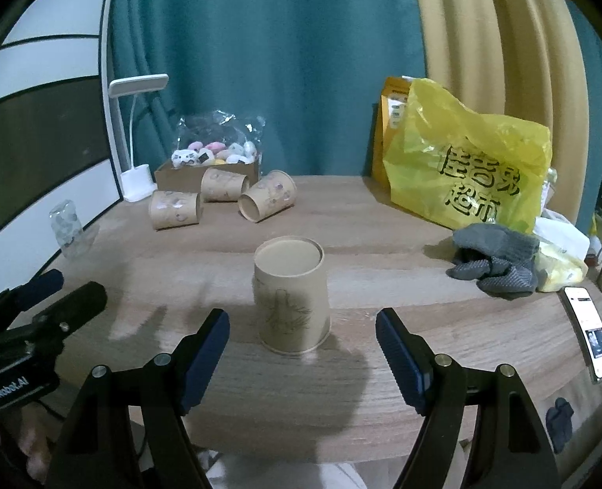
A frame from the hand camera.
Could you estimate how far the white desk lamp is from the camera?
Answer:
Roughly 37.2 centimeters
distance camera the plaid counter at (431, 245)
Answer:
I can't see the plaid counter here.
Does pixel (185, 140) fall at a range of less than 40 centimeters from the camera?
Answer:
No
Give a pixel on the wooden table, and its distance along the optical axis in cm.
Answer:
(345, 225), 38.3 centimeters
